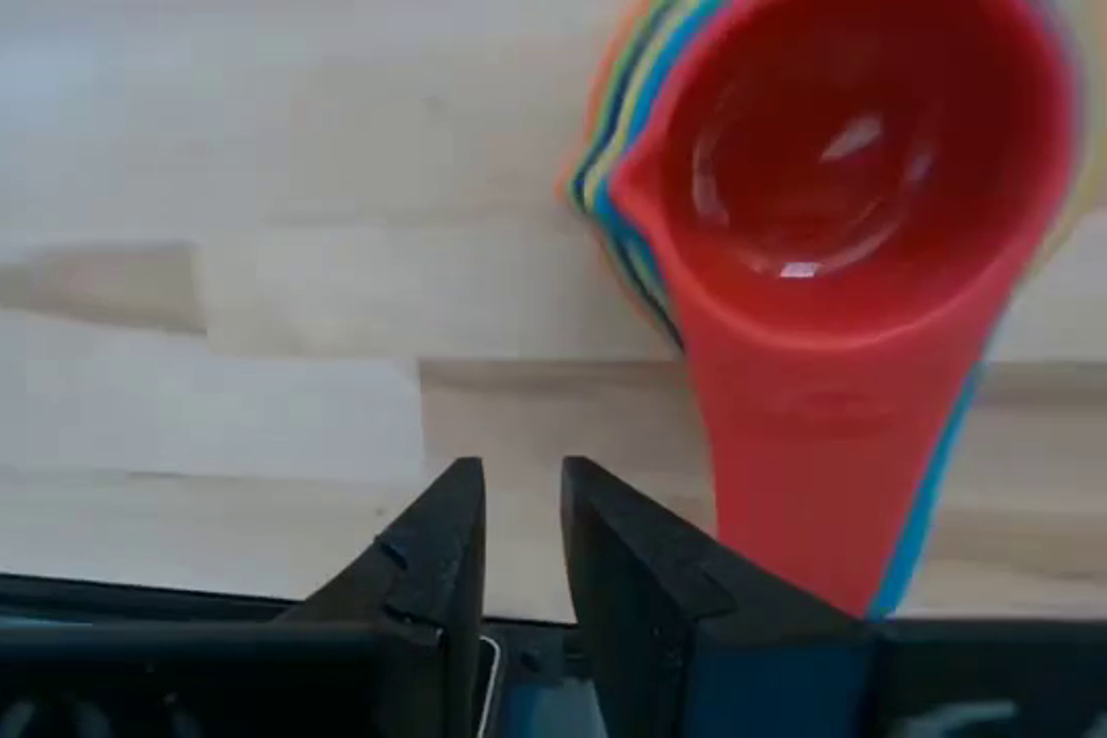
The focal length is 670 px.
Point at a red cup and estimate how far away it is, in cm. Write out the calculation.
Pixel: (843, 177)
Endpoints: (628, 158), (991, 331)
Span in pixels = sqrt((991 - 628)**2 + (331 - 158)**2) = 402 px
Actual span ~ 6.4 cm
Depth = focal length * actual span / span in pixels = 670 * 6.4 / 402 = 10.7 cm
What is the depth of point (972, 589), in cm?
19.4
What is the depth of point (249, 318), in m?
0.212
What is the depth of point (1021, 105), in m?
0.097
